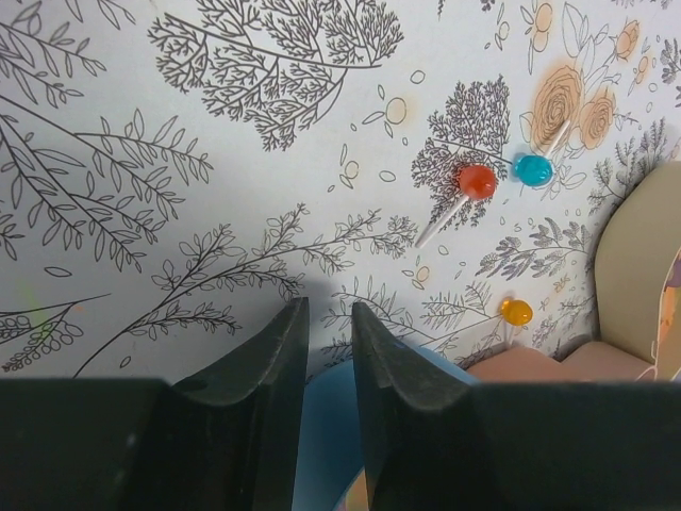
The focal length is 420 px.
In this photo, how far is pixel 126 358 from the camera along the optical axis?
4.82 inches

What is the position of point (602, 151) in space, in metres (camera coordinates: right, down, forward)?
(0.151, -0.060, 0.230)

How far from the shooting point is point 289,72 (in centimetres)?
11.8

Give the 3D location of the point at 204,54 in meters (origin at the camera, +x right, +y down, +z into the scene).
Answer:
(-0.032, -0.052, 0.104)

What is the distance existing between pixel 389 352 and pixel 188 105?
0.260 feet

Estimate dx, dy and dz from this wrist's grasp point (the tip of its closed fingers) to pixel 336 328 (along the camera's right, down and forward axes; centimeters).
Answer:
(0.3, 0.9, 1.7)

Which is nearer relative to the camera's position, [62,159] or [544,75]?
[62,159]

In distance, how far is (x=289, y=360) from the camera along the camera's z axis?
91 millimetres

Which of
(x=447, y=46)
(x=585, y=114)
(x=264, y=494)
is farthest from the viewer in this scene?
(x=585, y=114)

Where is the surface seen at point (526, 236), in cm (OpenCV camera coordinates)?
(10.2, -1.2, 21.9)

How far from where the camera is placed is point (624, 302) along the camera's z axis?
0.866 feet

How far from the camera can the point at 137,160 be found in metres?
0.10

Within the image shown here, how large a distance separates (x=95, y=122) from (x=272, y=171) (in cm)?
4.8

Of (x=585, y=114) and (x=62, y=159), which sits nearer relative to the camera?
(x=62, y=159)

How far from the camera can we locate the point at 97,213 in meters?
0.10

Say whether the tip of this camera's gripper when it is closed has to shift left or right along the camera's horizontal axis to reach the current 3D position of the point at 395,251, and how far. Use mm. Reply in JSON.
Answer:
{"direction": "right", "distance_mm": 27}

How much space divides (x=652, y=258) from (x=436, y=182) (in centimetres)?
15.4

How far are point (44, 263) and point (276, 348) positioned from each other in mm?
61

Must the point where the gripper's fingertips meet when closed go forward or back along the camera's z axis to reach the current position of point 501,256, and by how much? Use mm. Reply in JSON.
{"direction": "forward", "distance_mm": 63}

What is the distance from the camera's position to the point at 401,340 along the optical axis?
0.631 feet

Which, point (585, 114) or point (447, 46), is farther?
point (585, 114)

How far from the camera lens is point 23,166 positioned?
9.3 cm

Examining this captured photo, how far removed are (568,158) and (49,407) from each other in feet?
0.79

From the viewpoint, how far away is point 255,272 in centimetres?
13.6

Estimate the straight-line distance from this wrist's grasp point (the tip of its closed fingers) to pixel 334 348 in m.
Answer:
0.03

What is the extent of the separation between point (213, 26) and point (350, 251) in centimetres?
8.4

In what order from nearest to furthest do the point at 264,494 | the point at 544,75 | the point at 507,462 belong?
the point at 507,462
the point at 264,494
the point at 544,75
